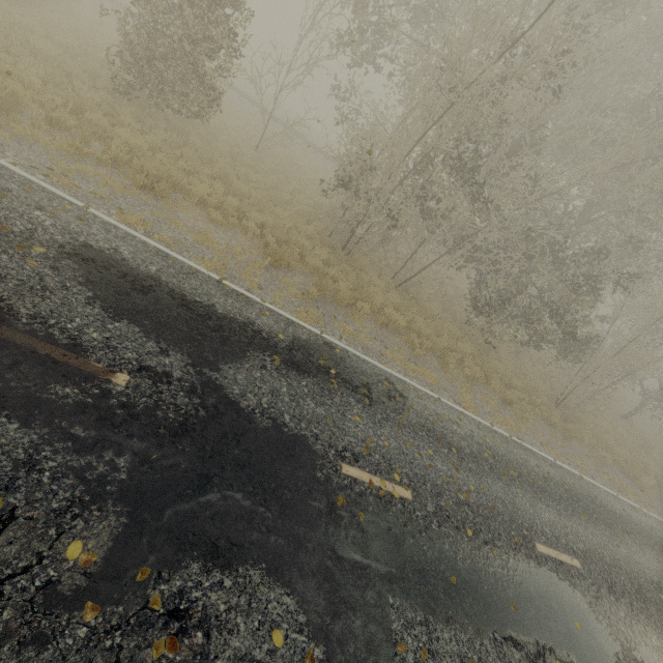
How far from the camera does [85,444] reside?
3.64 metres

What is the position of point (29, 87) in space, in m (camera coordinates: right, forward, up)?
(-8.33, 9.15, 6.73)

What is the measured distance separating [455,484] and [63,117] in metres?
12.8

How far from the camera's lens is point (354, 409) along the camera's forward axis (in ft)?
22.3

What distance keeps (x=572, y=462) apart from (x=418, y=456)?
9.45 m

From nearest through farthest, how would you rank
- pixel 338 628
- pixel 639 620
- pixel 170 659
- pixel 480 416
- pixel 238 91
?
pixel 170 659 → pixel 338 628 → pixel 639 620 → pixel 480 416 → pixel 238 91

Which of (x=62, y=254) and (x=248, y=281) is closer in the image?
(x=62, y=254)

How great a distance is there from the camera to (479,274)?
16516mm

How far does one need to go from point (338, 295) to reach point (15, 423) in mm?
7959

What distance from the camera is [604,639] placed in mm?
6211

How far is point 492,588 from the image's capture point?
5520mm

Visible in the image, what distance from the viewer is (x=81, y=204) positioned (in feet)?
21.7

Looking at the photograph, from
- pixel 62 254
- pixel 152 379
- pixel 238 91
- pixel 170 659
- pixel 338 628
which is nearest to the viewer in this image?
pixel 170 659

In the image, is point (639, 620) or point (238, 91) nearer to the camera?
point (639, 620)

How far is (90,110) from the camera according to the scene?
974 cm

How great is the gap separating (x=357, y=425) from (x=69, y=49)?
17477mm

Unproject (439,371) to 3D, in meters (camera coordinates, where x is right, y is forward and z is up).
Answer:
(3.69, 11.30, -1.36)

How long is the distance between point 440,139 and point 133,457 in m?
10.7

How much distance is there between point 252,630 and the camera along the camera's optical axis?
3371mm

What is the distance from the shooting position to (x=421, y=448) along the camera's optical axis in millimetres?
7168

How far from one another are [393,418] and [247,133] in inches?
742

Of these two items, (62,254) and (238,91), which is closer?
(62,254)

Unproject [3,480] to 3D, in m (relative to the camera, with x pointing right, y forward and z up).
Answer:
(-3.05, 3.08, -1.38)
